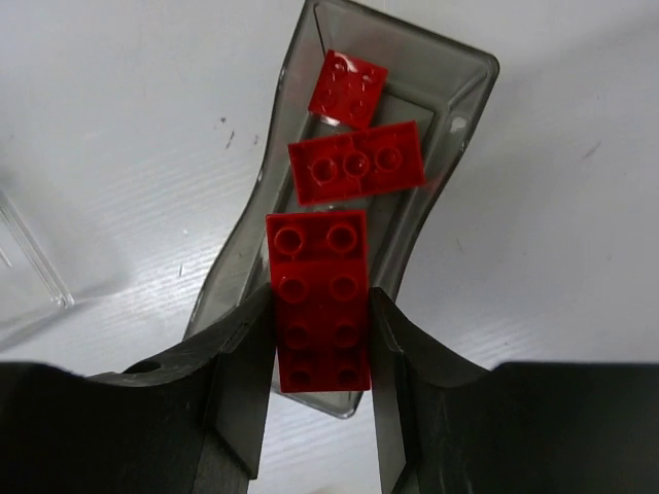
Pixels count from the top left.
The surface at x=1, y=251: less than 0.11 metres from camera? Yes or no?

no

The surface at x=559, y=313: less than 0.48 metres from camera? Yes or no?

yes

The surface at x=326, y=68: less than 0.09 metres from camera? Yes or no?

no

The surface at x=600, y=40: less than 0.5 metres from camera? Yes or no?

yes

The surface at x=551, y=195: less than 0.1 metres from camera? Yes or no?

no

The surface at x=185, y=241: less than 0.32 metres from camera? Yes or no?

yes

